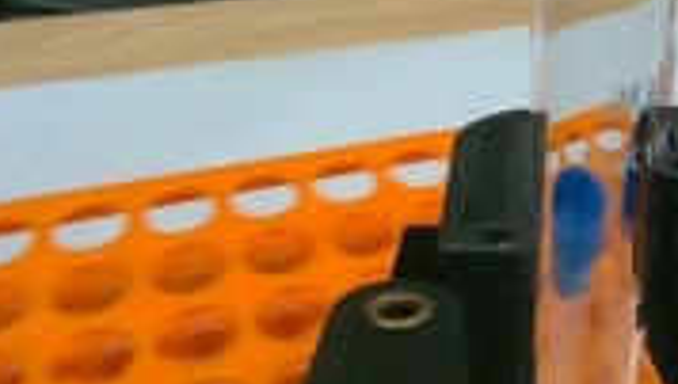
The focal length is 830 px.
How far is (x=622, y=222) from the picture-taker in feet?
0.25

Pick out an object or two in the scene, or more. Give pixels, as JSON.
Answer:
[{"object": "clear empty glass test tube", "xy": [607, 77]}]

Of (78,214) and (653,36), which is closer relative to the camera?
(653,36)

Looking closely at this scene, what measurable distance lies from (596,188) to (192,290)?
158 millimetres

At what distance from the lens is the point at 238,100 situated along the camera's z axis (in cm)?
36.1

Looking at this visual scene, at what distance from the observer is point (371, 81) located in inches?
14.50

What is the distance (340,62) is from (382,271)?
181 mm

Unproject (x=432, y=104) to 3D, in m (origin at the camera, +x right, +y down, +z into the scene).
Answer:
(0.041, -0.038, 0.355)

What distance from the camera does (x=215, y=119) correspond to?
0.35m

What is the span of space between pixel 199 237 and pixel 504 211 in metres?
0.17

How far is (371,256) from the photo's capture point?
0.22 meters

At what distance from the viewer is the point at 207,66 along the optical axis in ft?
1.25

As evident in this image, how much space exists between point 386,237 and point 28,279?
8.8 centimetres

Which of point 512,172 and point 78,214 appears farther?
point 78,214

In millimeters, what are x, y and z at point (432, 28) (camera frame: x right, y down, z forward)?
(51, -88, 440)

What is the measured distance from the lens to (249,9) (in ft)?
1.52

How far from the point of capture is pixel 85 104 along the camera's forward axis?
1.192 ft

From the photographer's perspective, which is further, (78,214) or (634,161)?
(78,214)
